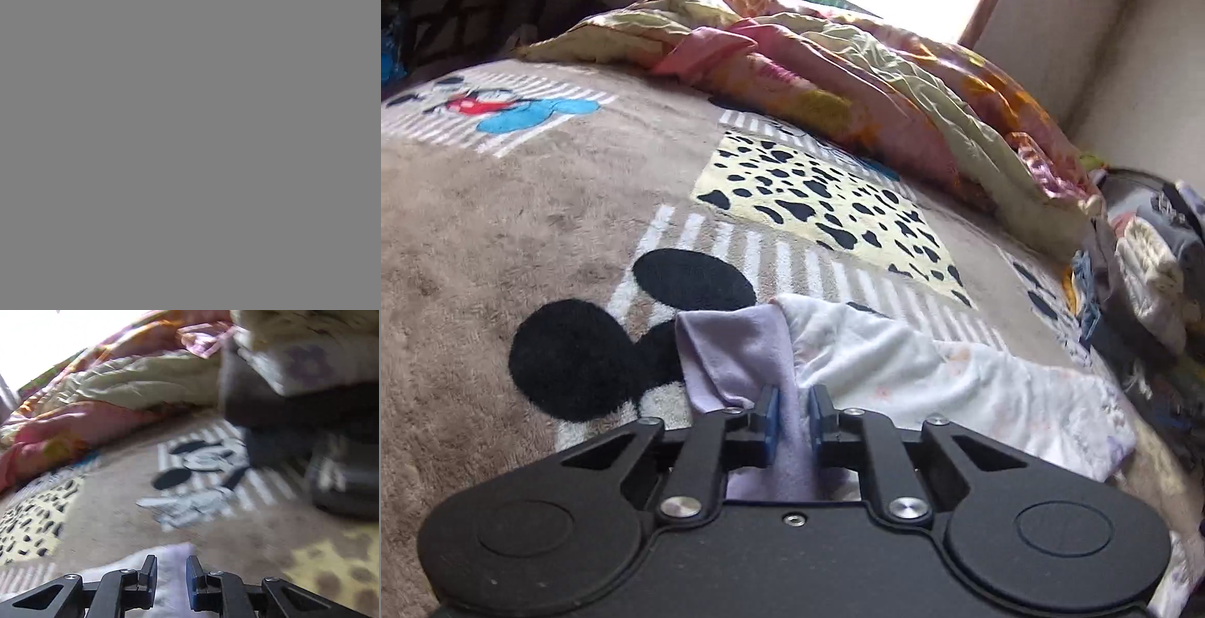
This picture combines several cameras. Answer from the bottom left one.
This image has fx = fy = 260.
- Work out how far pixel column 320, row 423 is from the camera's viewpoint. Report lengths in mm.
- 281mm.
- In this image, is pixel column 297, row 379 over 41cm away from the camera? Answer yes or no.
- No.
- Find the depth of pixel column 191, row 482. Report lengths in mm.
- 354mm.
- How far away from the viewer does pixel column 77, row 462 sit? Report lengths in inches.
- 26.0in.
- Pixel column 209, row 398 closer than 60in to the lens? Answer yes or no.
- Yes.
